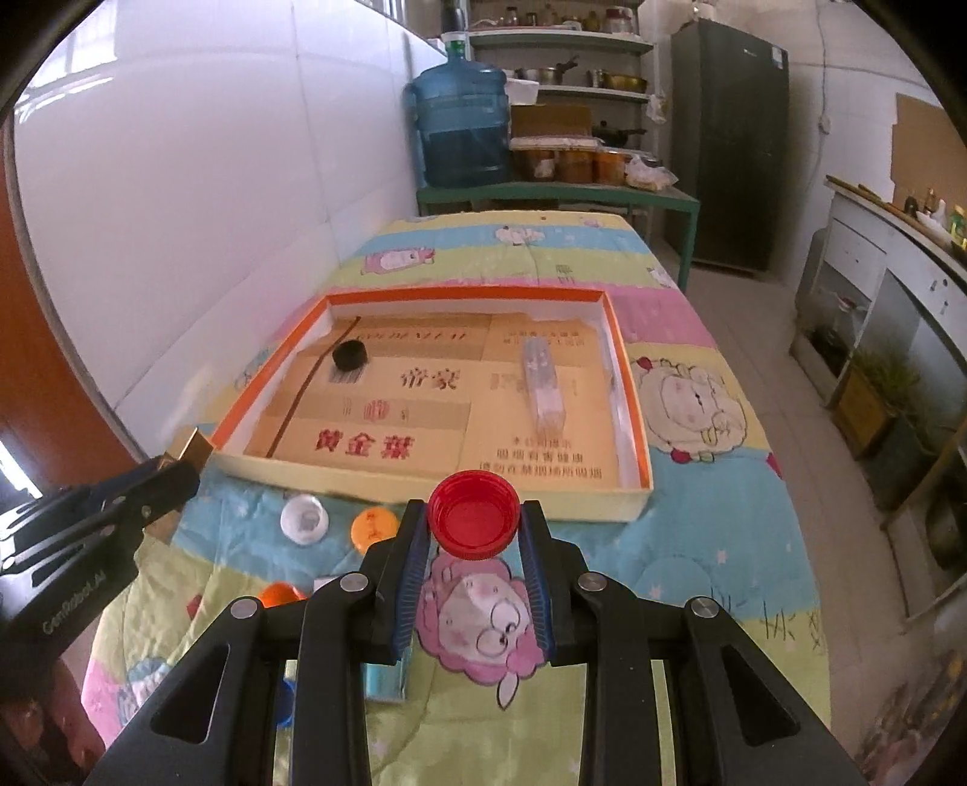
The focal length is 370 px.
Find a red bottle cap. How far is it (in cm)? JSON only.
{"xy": [473, 516], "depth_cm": 12.4}
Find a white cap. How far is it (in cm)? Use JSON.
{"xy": [304, 519], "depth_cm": 21.4}
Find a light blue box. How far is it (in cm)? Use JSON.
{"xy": [382, 681], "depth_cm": 13.7}
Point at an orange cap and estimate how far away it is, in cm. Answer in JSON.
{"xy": [375, 528], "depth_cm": 19.5}
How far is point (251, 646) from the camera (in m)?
0.049
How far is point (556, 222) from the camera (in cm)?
61.4
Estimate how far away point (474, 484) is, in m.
0.125
